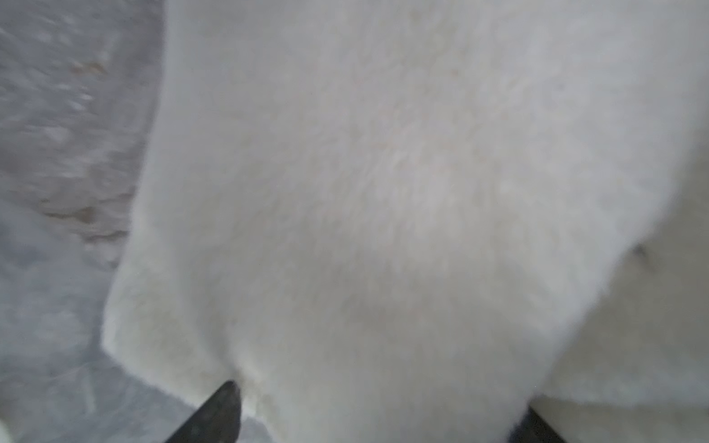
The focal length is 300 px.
the surface at 137,385 z distance from camera: 6.9 inches
the surface at 109,413 depth estimate: 7.3 inches
less depth (the surface at 71,127 vs the surface at 61,309): the surface at 71,127
camera depth of the surface at 128,232: 5.8 inches
the surface at 137,385–the surface at 159,137 distance: 5.3 inches
the surface at 159,137 camera distance: 5.3 inches
the surface at 21,57 depth estimate: 5.1 inches
est. distance the surface at 128,232 to the surface at 109,413: 4.5 inches
